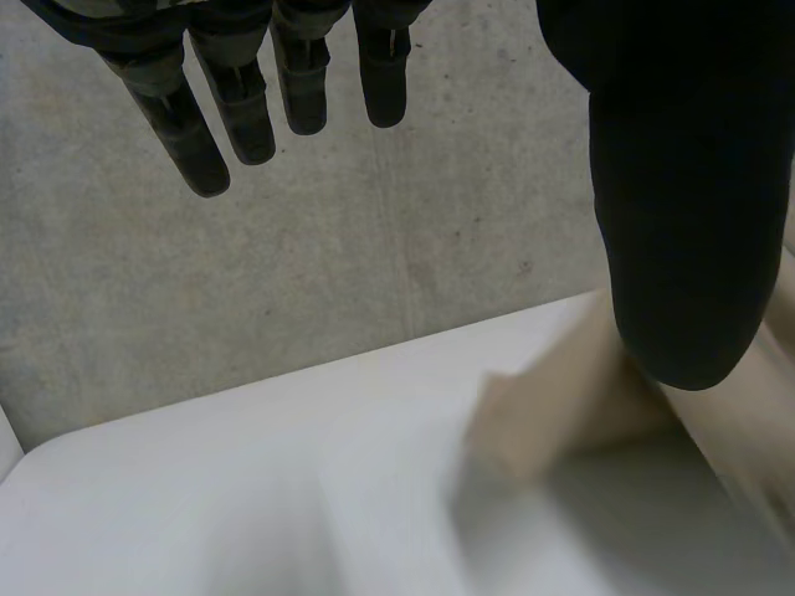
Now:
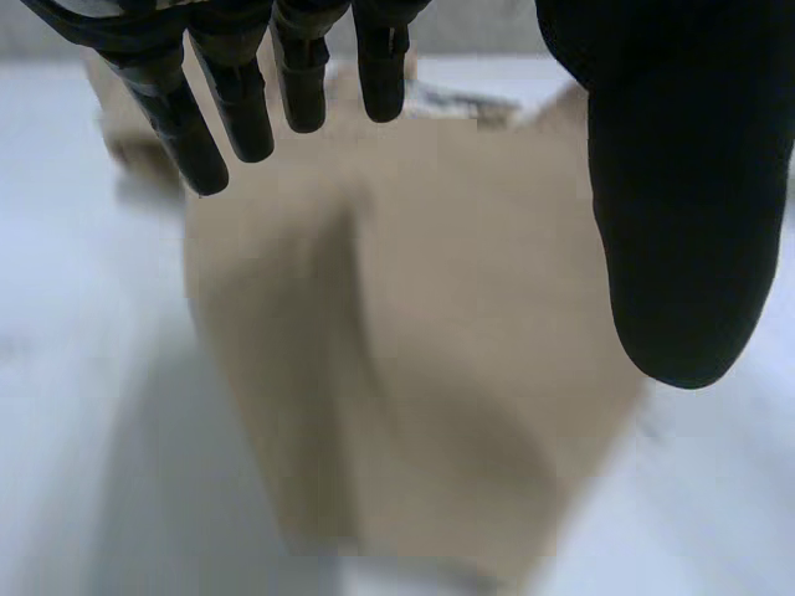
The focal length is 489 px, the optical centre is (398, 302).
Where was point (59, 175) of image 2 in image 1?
[159, 563]
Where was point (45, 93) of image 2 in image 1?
[130, 440]
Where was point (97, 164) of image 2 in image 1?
[192, 538]
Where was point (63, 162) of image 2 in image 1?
[161, 541]
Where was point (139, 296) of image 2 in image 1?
out of view
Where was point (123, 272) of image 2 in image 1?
out of view
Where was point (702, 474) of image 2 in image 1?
out of view
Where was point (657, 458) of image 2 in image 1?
out of view
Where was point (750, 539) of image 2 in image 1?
out of view
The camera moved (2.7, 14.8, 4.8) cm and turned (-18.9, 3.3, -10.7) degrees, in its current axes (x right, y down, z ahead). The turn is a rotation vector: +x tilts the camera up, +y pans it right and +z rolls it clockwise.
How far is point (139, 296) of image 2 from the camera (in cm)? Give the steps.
In image 1: out of view, so can't triangulate
Depth by eye ~ 32.5 cm
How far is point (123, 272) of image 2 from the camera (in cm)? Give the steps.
In image 1: out of view, so can't triangulate
Depth by eye ~ 33.6 cm
